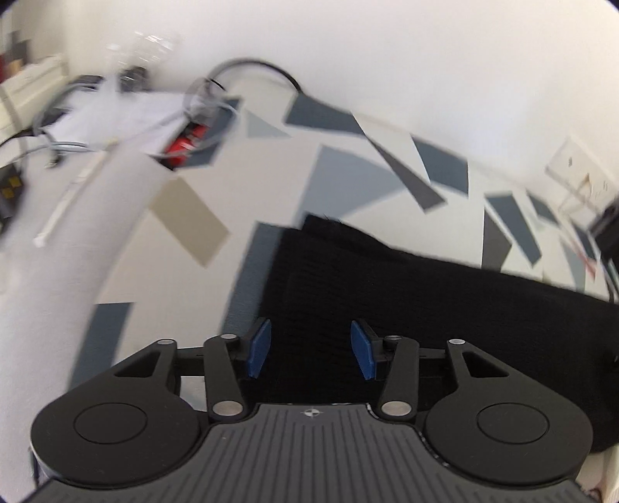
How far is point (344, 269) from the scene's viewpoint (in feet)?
0.674

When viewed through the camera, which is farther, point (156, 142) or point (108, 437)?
point (156, 142)

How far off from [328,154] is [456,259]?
17.9 centimetres

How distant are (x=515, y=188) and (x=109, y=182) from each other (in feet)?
1.951

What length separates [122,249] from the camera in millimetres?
173

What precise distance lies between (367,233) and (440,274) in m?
0.071

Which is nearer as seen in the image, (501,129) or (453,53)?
(453,53)

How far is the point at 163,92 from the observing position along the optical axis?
1.045 feet

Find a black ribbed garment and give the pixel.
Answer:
(406, 302)

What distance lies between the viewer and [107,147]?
0.210 m

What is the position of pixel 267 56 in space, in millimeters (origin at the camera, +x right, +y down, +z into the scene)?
(-59, -276, 327)

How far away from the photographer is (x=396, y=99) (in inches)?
14.39

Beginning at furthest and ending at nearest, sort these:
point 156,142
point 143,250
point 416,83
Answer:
point 416,83, point 156,142, point 143,250

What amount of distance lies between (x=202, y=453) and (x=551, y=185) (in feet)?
2.200

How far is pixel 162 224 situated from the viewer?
8.00 inches

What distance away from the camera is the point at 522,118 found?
1.121ft

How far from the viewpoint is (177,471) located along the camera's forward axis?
3.7 cm

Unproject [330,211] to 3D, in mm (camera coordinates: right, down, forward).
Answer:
(18, -39, 258)
